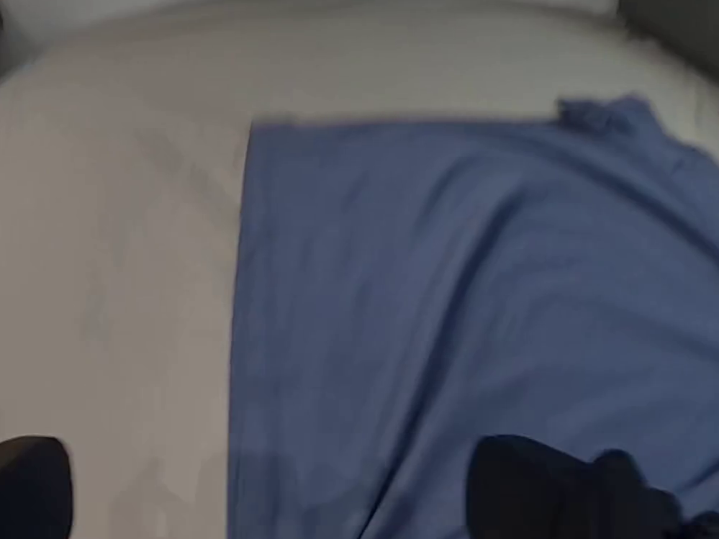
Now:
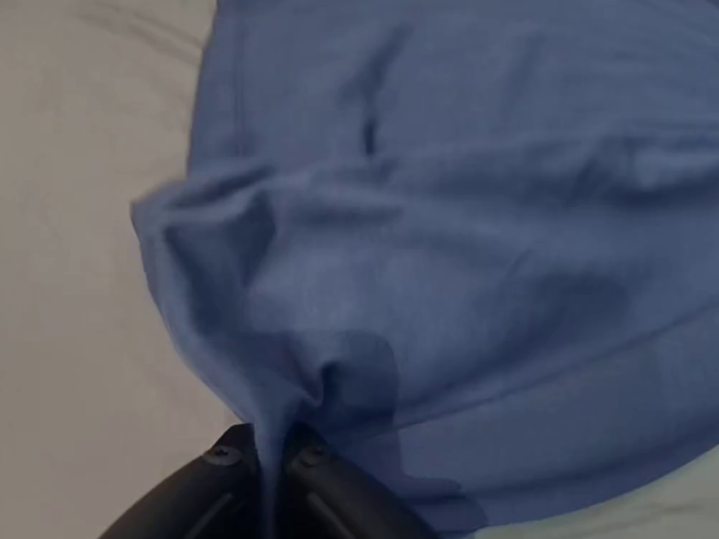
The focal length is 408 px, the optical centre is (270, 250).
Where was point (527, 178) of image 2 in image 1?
[458, 411]
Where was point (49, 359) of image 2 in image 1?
[103, 467]
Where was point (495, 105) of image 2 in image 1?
[454, 348]
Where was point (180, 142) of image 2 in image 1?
[223, 325]
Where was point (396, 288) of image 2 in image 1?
[355, 475]
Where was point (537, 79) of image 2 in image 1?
[492, 326]
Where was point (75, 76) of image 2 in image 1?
[137, 220]
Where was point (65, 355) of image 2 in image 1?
[117, 468]
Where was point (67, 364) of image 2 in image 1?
[118, 475]
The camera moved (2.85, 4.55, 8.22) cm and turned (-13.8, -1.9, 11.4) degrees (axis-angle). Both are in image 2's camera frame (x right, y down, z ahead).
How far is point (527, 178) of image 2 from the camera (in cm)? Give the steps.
Match in image 1: (458, 411)
Lens distortion: too large to triangulate
Estimated depth ≈ 13.8 cm
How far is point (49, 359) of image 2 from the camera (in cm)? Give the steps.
Match in image 1: (103, 467)
Lens distortion: too large to triangulate
Estimated depth ≈ 16.4 cm
